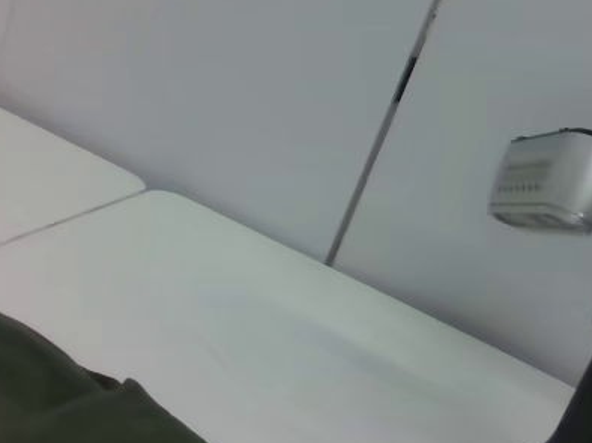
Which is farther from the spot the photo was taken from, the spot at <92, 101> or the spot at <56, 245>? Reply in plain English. From the camera's viewpoint, the farther of the spot at <92, 101> and the spot at <56, 245> is the spot at <92, 101>.
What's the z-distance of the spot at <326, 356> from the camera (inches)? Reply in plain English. The distance from the camera to the spot at <326, 356> is 25.6 inches.
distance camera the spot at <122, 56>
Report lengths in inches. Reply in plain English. Along the camera's viewing axis, the spot at <122, 56> is 32.9 inches out.
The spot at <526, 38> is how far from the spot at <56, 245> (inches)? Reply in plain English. From the spot at <56, 245> to the spot at <526, 38> it is 15.7 inches.
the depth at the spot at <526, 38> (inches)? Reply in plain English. Measured from the camera, the spot at <526, 38> is 28.9 inches away.
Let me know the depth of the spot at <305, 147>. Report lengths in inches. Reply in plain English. The distance between the lens and the spot at <305, 147> is 31.7 inches.
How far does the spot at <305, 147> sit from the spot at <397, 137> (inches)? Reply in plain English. The actual distance between the spot at <397, 137> and the spot at <305, 147> is close to 3.2 inches.
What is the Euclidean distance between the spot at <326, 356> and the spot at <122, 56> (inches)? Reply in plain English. Taking depth into account, the spot at <326, 356> and the spot at <122, 56> are 14.1 inches apart.
